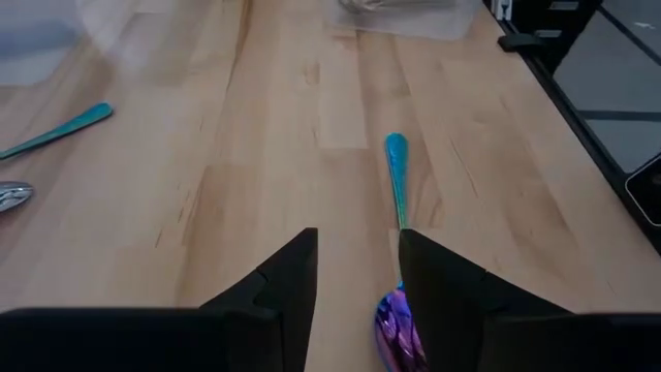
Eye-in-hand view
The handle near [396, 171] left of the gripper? no
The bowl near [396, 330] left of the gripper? no
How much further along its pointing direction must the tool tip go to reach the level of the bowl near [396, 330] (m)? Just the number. 0.04
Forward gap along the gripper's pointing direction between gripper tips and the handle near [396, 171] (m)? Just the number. 0.17
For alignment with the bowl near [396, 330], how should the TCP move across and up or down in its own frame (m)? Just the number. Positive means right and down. [0.02, 0.08]
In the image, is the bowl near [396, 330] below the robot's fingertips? yes
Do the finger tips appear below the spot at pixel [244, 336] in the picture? no
